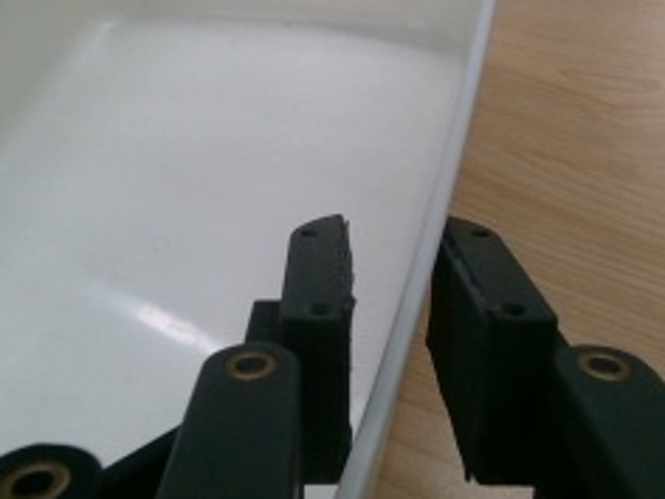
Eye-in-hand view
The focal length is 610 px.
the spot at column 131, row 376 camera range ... 19 cm.
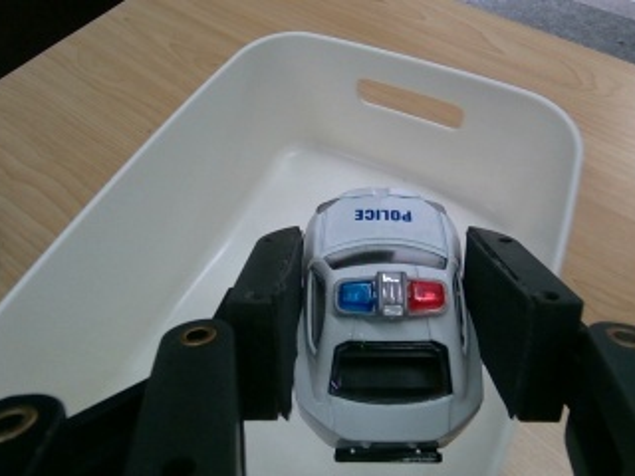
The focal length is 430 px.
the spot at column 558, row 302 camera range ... 7 cm.
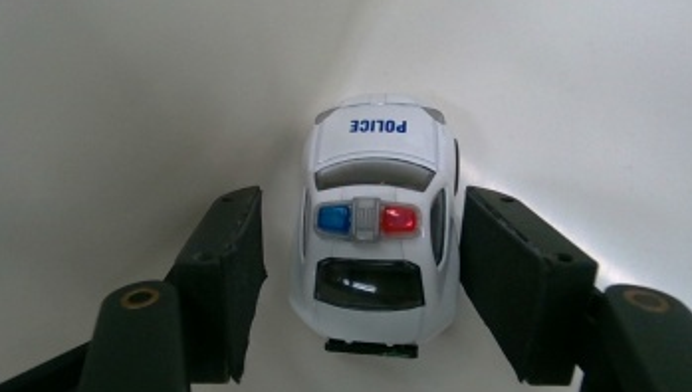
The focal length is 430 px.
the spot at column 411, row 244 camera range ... 9 cm.
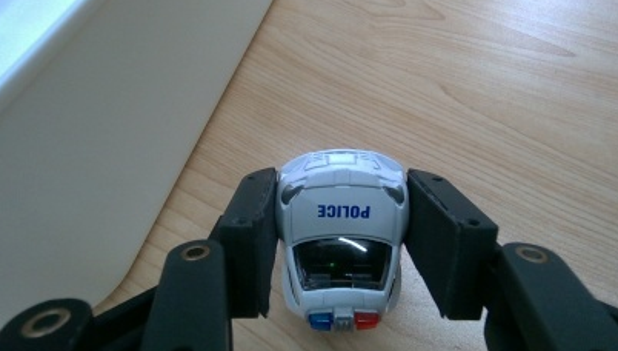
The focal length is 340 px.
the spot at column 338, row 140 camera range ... 17 cm.
